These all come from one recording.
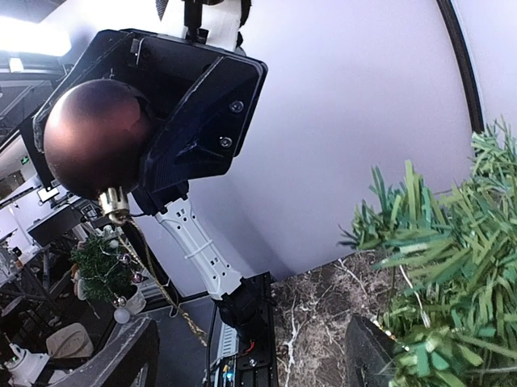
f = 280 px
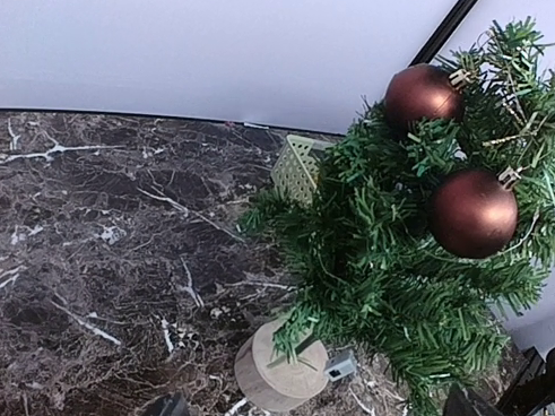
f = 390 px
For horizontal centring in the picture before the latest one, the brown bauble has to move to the right.
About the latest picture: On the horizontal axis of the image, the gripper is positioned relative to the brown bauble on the left.
